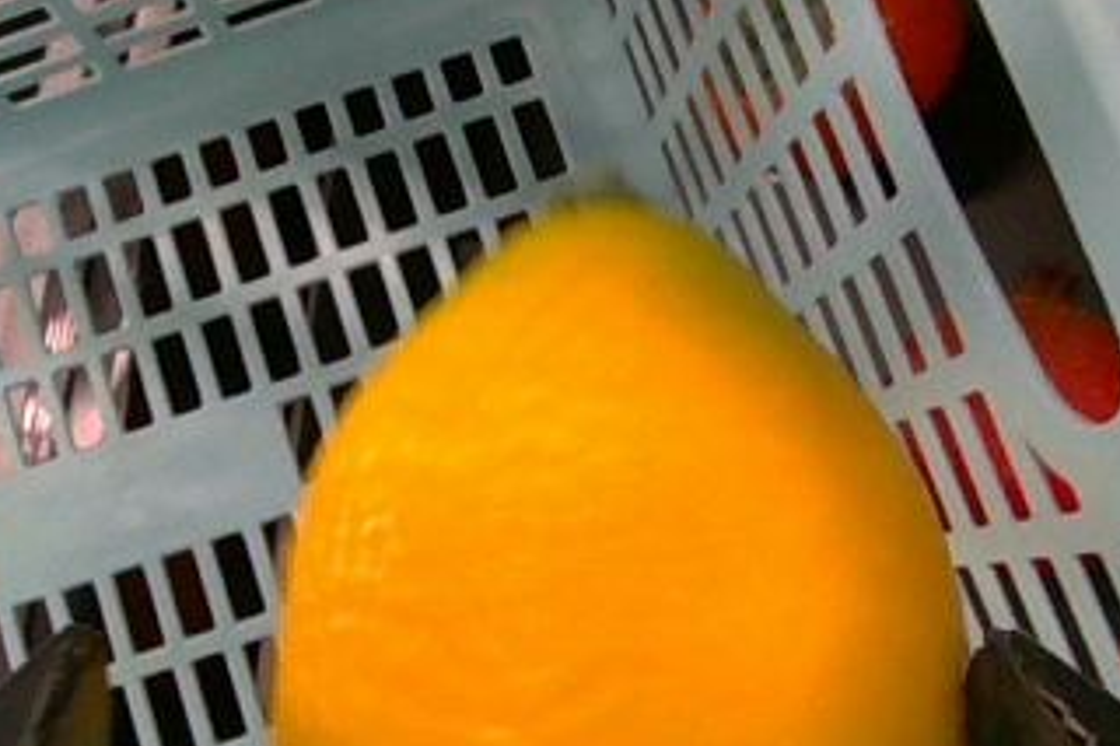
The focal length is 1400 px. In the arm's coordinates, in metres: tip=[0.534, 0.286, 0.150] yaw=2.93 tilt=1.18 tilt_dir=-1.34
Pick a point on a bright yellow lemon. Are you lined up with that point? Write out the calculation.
Bright yellow lemon: at (621, 705)
Where the gripper would land if lowered vertically: (518, 682)
Error right in the picture: about 0.011 m
Error up in the picture: about -0.004 m
Picture right, in the arm's axes = (cos(yaw), sin(yaw)) = (cos(2.93), sin(2.93)) = (-0.978, 0.210)
Picture up, in the arm's axes = (-sin(yaw), cos(yaw)) = (-0.210, -0.978)
Move = error right * picture right + error up * picture up = 0.011 * (-0.978, 0.210) + (-0.004) * (-0.210, -0.978) = (-0.010, 0.006) m
New position = tip + move = (0.534, 0.286) + (-0.010, 0.006) = (0.524, 0.292) m
Length of the move = sqrt((-0.010)^2 + 0.006^2) = 0.012 m
Lined up (within 0.02 m)? 0.012 < 0.02, so yes
